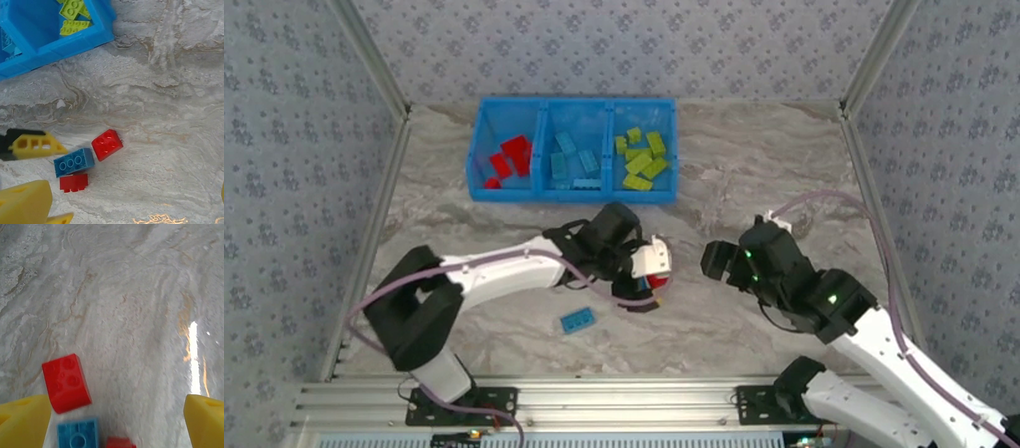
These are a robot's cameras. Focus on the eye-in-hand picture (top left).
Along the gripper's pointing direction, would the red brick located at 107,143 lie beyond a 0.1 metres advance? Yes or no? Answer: yes
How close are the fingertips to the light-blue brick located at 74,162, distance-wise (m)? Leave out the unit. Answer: 0.235
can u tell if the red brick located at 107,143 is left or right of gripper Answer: left
